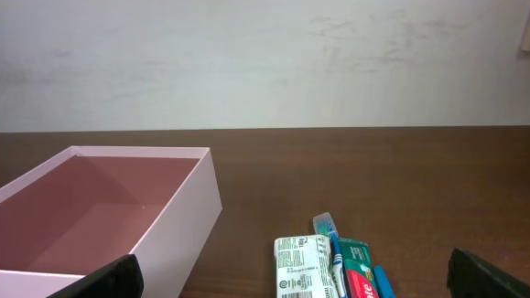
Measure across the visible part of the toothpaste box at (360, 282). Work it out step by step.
Actual size ≈ 2.5 cm
Endpoints: (348, 285), (374, 279)
Size in pixels = √((374 - 348)² + (285 - 279)²) = 27 px
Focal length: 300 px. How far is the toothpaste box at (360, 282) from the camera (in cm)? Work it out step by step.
Depth = focal length · actual size / size in pixels = 300 · 2.5 / 27 = 27.8 cm
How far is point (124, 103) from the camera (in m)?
0.655
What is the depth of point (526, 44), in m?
0.501
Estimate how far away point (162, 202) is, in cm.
40.9
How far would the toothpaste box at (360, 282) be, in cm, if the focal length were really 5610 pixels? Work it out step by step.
Depth = focal length · actual size / size in pixels = 5610 · 2.5 / 27 = 519.4 cm
